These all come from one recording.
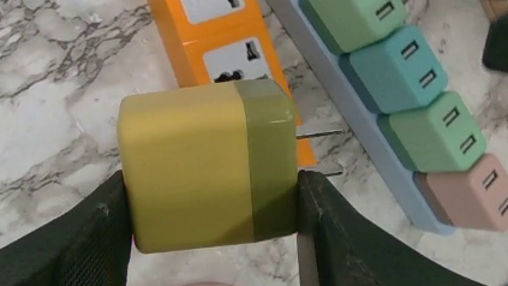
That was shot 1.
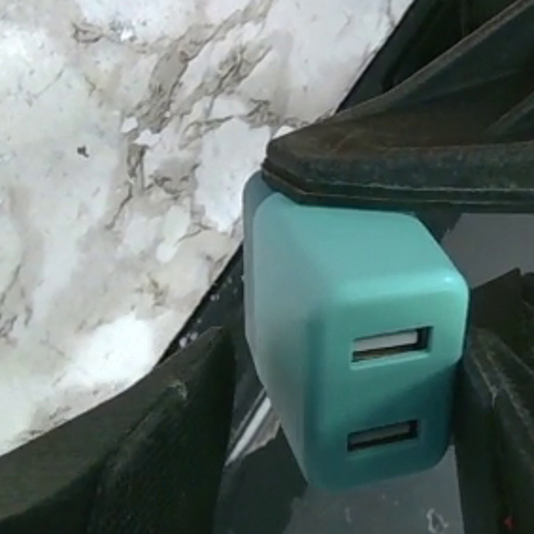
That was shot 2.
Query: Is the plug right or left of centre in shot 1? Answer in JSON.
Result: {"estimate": "right"}
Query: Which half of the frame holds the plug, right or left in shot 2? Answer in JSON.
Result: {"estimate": "right"}
